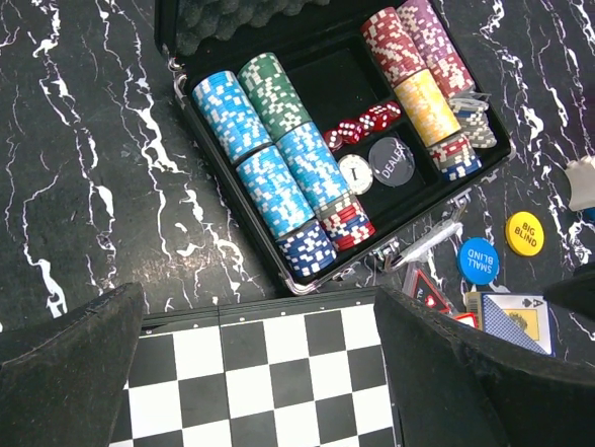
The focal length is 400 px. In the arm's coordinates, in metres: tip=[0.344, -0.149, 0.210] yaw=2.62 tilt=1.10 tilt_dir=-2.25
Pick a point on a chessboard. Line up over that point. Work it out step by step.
Chessboard: pixel (249, 395)
Going straight down, the gripper lands at: (195, 311)
Gap right in the image ≈ 0.045 m
Gap up in the image ≈ -0.065 m
Image right, in the arm's axes = (cos(yaw), sin(yaw)) = (cos(2.62), sin(2.62)) = (-0.867, 0.498)
Image up, in the arm's axes = (-sin(yaw), cos(yaw)) = (-0.498, -0.867)
Move = gap right × image right + gap up × image up = 0.045 × (-0.867, 0.498) + (-0.065) × (-0.498, -0.867) = (-0.007, 0.079) m
Goal = tip + move = (0.344, -0.149) + (-0.007, 0.079) = (0.337, -0.070) m
Length of the move = √((-0.007)² + 0.079²) = 0.079 m
Lined up before the move (within 0.02 m)? 0.079 ≥ 0.02, so no
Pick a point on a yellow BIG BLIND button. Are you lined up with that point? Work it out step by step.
Yellow BIG BLIND button: pixel (524, 230)
Going straight down, the gripper lands at: (195, 311)
Gap right in the image ≈ 0.363 m
Gap up in the image ≈ 0.097 m
Image right, in the arm's axes = (cos(yaw), sin(yaw)) = (cos(2.62), sin(2.62)) = (-0.867, 0.498)
Image up, in the arm's axes = (-sin(yaw), cos(yaw)) = (-0.498, -0.867)
Move = gap right × image right + gap up × image up = 0.363 × (-0.867, 0.498) + 0.097 × (-0.498, -0.867) = (-0.363, 0.097) m
Goal = tip + move = (0.344, -0.149) + (-0.363, 0.097) = (-0.019, -0.052) m
Length of the move = √((-0.363)² + 0.097²) = 0.376 m
Lined up (within 0.02 m)? 0.376 ≥ 0.02, so no
